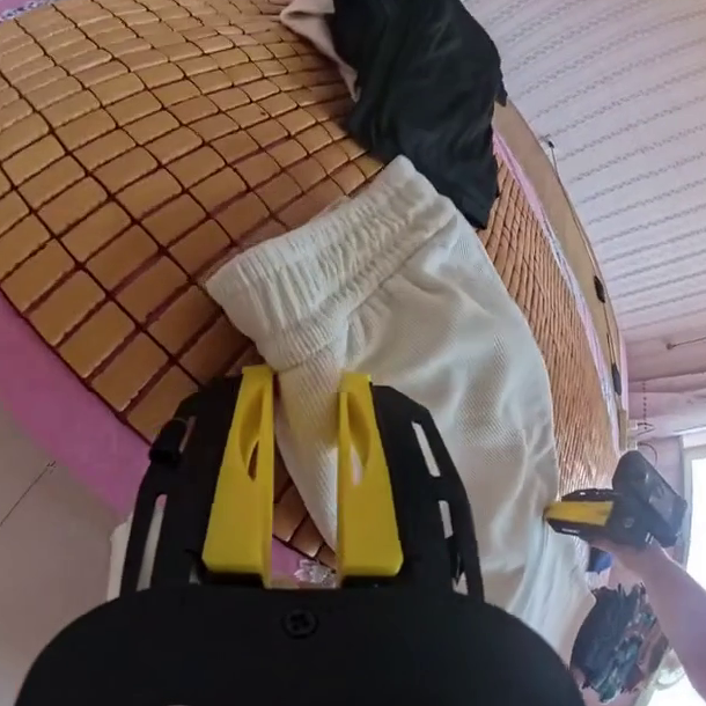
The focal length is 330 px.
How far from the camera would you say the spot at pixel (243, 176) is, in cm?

22.2 centimetres

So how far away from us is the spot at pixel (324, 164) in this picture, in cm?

28.3 centimetres

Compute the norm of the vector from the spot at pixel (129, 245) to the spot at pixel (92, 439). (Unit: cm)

11.5 centimetres

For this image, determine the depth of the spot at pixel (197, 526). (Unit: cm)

6.1 centimetres

